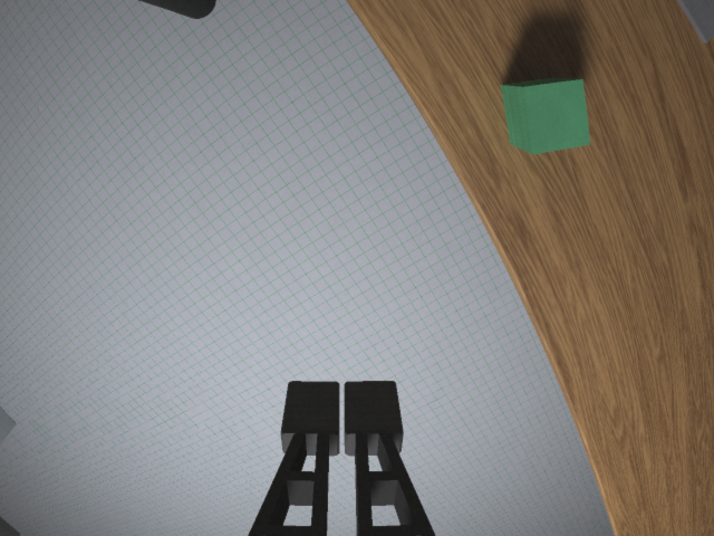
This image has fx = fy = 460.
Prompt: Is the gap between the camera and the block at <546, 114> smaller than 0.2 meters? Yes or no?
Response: No

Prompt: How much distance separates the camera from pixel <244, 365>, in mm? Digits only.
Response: 1329

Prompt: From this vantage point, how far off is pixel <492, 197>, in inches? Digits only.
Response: 12.7

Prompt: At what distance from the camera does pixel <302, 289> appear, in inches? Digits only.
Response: 48.4

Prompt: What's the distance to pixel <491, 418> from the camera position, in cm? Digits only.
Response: 144.1

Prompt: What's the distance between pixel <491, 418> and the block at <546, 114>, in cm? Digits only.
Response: 136.8

